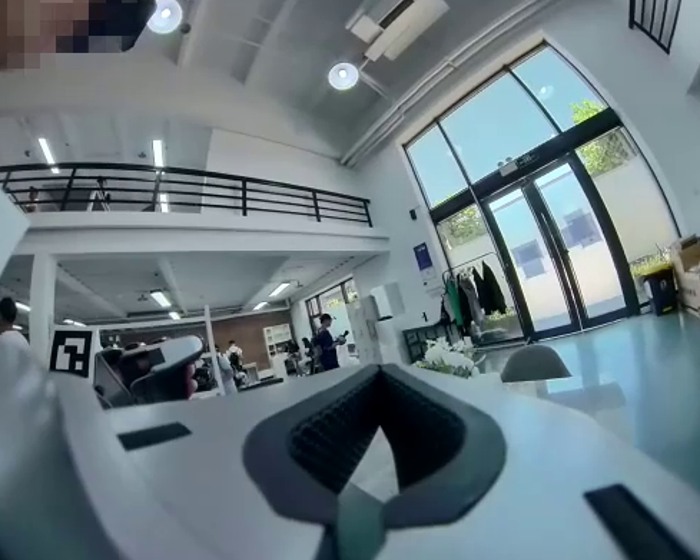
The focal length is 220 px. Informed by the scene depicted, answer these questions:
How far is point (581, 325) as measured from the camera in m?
2.05

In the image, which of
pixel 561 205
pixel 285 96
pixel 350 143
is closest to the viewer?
pixel 561 205

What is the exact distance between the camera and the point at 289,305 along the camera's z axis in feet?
24.08

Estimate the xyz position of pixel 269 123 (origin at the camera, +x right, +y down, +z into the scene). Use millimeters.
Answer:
(-1793, -3216, 3860)

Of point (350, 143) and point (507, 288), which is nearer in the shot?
point (507, 288)

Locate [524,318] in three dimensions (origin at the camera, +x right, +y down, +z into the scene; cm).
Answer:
(271.2, 67.3, 275.5)

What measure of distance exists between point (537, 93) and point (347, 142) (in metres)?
4.37

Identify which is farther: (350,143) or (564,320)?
(350,143)

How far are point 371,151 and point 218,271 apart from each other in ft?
14.21

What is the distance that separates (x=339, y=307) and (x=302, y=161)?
4131 millimetres

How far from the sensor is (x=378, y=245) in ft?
14.29

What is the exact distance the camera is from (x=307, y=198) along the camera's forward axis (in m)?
3.91

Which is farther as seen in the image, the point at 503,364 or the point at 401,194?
the point at 401,194

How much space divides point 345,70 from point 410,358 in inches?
209.66

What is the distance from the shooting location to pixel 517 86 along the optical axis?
2.18 m

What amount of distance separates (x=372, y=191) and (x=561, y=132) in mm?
3898

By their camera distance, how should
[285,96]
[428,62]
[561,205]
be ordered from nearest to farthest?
[561,205] → [428,62] → [285,96]

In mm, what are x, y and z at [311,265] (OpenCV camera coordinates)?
(-930, -336, 5214)

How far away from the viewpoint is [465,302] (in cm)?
300.1

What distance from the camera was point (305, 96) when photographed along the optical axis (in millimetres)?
3932

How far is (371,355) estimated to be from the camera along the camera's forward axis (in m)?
4.57

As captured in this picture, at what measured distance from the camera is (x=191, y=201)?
301.0 cm

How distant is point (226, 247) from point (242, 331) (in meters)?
4.80
